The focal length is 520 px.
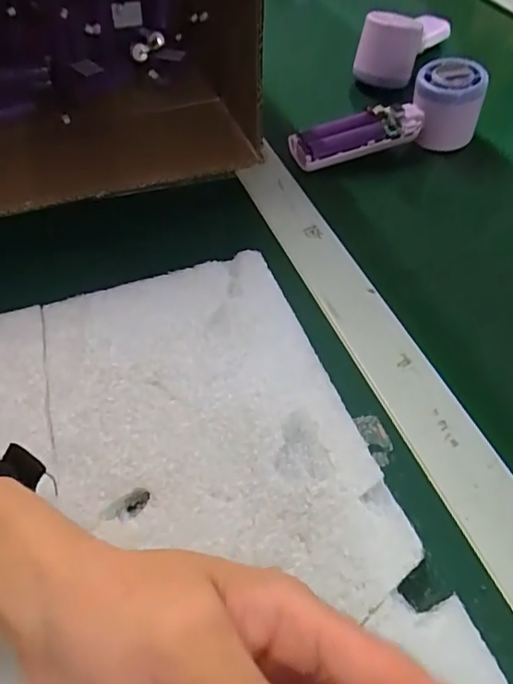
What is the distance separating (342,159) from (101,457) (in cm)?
31.3

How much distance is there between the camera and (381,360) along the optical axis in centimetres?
31.4

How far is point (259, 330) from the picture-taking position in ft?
1.015

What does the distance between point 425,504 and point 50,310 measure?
0.775ft

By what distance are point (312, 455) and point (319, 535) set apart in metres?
0.040

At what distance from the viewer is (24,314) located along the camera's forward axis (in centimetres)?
30.8

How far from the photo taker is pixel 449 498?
0.260m

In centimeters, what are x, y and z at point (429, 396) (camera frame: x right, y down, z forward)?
(9.7, 3.1, 29.5)

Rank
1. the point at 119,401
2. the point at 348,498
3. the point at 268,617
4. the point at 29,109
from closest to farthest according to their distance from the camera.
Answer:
1. the point at 268,617
2. the point at 348,498
3. the point at 119,401
4. the point at 29,109

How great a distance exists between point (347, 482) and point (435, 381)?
0.089 metres

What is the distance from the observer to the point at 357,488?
0.251 metres

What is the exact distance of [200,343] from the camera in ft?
0.986

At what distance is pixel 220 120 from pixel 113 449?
14.08 inches

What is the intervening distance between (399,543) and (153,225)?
25.2 cm

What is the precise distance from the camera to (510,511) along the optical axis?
0.844 feet

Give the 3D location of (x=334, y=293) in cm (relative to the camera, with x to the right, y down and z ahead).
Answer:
(5.2, -3.2, 35.1)

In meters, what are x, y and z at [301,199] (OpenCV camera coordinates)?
(0.034, -0.109, 0.400)

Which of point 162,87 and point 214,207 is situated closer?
point 214,207

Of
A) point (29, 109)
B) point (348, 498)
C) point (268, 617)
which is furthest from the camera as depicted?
point (29, 109)

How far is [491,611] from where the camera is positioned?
9.03 inches

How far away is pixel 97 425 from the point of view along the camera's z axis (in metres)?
0.266

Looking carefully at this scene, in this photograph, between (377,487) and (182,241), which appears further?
(182,241)

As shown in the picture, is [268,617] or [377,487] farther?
[377,487]
